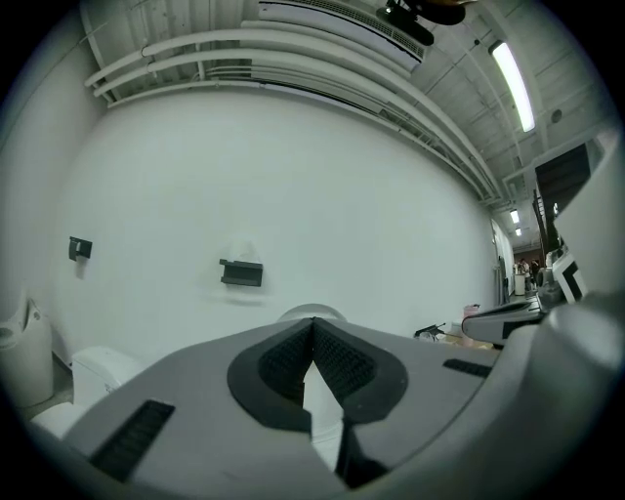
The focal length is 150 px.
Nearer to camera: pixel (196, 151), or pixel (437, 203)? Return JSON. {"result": "pixel (196, 151)"}
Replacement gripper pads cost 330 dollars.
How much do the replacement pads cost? The replacement pads cost 330 dollars.
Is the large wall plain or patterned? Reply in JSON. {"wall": "plain"}
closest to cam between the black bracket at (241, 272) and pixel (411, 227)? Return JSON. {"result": "black bracket at (241, 272)"}
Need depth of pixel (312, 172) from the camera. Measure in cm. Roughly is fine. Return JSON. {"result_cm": 81}
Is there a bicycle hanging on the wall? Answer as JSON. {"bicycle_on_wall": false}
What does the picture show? A fisheye view past a grey gripper shows a pale wall with two small dark fixtures, with pipes and lights along the ceiling.
